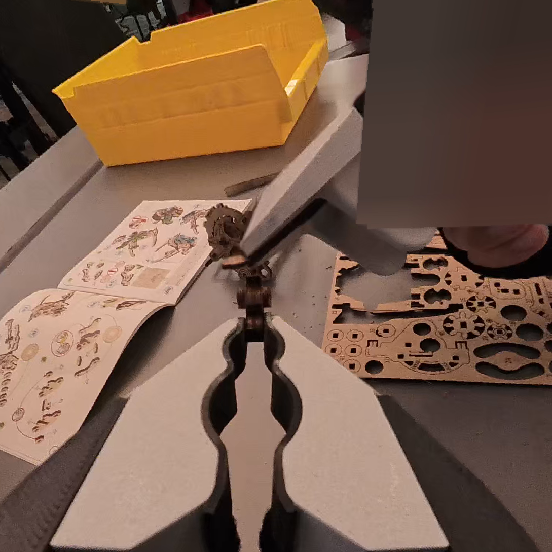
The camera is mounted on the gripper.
Q1. How far is the open instruction booklet near (87, 323) from where the picture was taken?
A) 3 cm
B) 30 cm
C) 7 cm
D) 15 cm
A1. B) 30 cm

Q2. What's the range from the camera to the spot at (432, 276)?
A) 19 cm
B) 44 cm
C) 67 cm
D) 29 cm
A2. D) 29 cm

Q3. How do the spot at (328, 68) and the wooden assembly near (254, 291) compare, which is closer to the camera?
A) the wooden assembly near (254, 291)
B) the spot at (328, 68)
A3. A) the wooden assembly near (254, 291)

Q4. What's the camera's distance to the spot at (407, 551)?
A) 6 cm
B) 3 cm
A4. A) 6 cm

